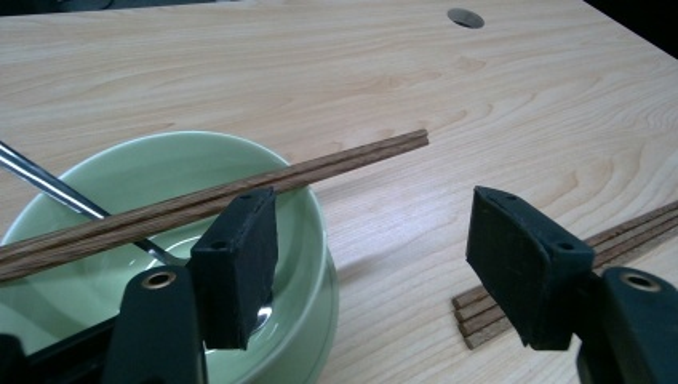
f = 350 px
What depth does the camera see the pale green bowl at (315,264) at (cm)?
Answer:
Its depth is about 14.7 cm.
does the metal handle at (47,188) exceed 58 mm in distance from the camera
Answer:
Yes.
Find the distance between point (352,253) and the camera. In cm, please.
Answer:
22.3 cm.
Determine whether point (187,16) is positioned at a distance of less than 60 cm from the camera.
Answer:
Yes.
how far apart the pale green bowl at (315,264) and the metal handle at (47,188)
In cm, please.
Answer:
Around 11.3 cm, point to point.
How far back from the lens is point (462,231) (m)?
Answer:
I'd estimate 0.246 m.
